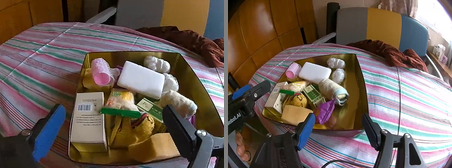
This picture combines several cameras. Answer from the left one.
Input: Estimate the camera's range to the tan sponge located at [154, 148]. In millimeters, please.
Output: 134 mm.
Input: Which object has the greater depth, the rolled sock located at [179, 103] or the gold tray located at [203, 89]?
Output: The gold tray.
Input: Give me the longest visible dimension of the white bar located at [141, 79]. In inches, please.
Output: 3.8 in.
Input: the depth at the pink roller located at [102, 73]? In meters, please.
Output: 0.251 m.
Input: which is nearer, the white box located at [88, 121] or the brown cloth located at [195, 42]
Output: The white box.
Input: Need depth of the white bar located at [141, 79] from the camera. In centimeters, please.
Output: 26.6 cm.
